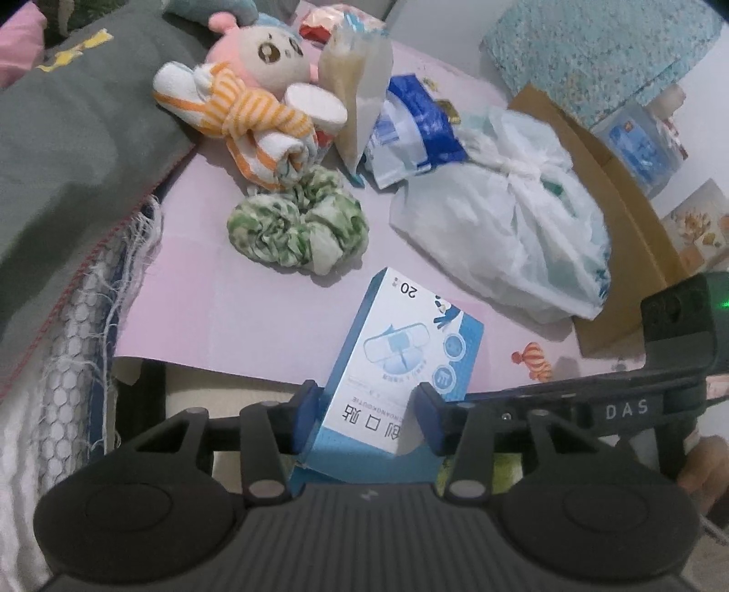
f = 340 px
Of point x=254, y=189 and point x=476, y=472, nearest the camera position is point x=476, y=472.
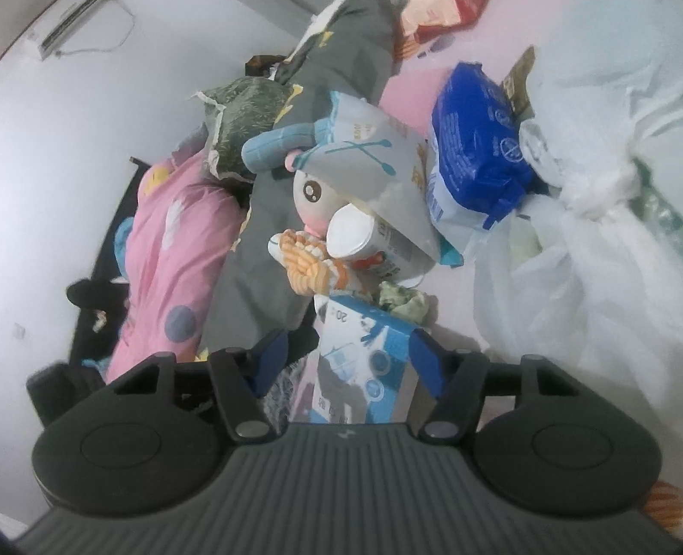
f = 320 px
Of point x=260, y=198 and point x=150, y=161, nearest the camera position is point x=260, y=198.
